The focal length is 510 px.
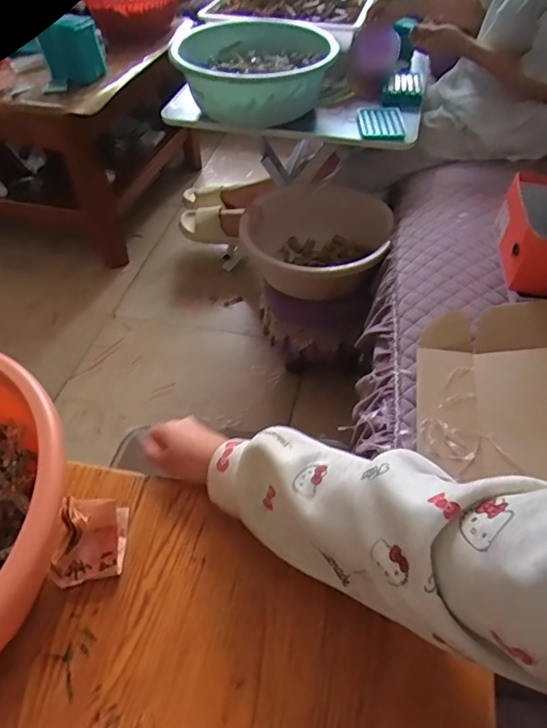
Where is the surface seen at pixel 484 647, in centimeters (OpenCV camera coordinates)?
(12.6, 17.0, 30.5)

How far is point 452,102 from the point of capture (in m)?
1.189

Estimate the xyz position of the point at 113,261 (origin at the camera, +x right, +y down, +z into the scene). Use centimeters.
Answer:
(-51.4, -32.9, 163.6)

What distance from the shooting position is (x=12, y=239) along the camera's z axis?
5.621 feet

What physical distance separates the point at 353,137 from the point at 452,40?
0.287 meters

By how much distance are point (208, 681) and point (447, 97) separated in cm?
127.0

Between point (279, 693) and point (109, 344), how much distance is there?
1.210 metres

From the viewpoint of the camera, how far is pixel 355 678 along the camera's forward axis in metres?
0.420

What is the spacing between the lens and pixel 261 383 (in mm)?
1290

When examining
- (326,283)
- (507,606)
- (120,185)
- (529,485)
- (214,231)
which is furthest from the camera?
(120,185)

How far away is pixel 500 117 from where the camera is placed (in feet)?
3.821

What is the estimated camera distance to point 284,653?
0.429 meters

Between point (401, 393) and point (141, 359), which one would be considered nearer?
point (401, 393)

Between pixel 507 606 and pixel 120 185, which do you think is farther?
pixel 120 185

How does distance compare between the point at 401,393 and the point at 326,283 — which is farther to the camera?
the point at 326,283

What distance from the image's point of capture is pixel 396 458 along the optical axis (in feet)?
1.304

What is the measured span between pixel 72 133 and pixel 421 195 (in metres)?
0.937

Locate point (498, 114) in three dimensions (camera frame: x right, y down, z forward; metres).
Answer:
(0.514, -0.571, 1.162)

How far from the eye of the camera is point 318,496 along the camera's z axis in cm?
40.4

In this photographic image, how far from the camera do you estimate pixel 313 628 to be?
0.441 meters

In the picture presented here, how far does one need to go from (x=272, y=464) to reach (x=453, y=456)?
0.306 metres

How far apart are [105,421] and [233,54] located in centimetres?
93.3

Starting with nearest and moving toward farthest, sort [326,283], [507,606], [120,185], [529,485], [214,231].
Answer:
[507,606]
[529,485]
[326,283]
[214,231]
[120,185]
